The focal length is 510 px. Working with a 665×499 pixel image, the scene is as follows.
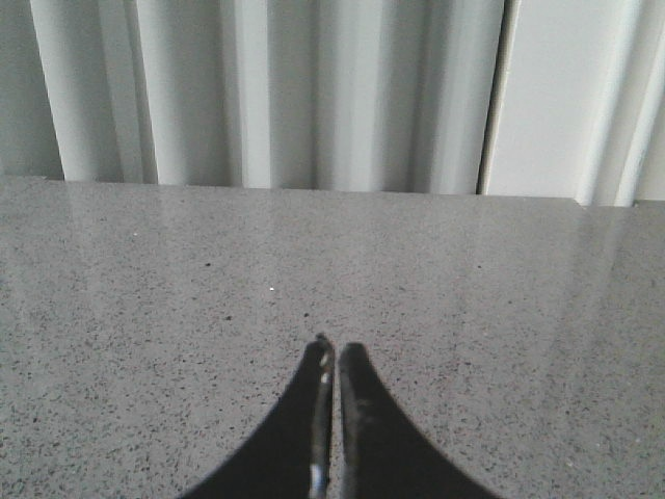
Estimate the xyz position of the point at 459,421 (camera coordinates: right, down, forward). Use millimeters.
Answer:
(73, 109, 303)

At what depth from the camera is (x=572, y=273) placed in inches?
18.61

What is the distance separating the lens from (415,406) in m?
0.31

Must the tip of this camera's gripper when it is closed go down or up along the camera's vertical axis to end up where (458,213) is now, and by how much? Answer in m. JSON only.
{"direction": "up", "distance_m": 0.061}

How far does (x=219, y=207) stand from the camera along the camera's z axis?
0.60 meters

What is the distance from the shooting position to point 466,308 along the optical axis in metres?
0.41

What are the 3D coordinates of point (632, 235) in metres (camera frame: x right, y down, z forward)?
(0.320, -0.003, 0.555)

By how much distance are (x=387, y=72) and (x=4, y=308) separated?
1.485ft

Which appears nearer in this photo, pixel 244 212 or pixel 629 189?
pixel 244 212

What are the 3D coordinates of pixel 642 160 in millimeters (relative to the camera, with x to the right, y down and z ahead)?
(369, -94, 618)

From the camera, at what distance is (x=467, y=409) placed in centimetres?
31.2

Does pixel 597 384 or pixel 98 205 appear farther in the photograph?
pixel 98 205

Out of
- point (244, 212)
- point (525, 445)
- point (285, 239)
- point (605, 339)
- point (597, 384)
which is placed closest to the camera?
point (525, 445)

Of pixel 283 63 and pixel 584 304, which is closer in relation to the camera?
pixel 584 304

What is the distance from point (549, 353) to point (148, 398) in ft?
0.89

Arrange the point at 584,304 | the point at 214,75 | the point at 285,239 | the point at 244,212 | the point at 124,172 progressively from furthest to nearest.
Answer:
the point at 124,172 > the point at 214,75 > the point at 244,212 > the point at 285,239 > the point at 584,304

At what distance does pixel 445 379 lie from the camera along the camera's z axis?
0.34 meters

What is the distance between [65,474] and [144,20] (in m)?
0.50

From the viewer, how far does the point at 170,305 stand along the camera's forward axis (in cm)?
40.7

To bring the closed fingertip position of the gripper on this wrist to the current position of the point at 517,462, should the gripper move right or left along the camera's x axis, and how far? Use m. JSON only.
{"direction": "right", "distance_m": 0.098}

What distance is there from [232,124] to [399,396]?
1.486ft

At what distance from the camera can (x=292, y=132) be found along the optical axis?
64.8 centimetres

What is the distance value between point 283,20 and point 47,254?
13.91 inches

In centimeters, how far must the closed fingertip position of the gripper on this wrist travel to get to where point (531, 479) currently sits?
20.5

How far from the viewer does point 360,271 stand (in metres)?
0.46

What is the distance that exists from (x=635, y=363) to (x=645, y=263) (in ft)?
0.59

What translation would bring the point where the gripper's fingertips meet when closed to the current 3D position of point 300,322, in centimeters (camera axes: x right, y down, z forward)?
(-2.8, 3.3, 27.3)
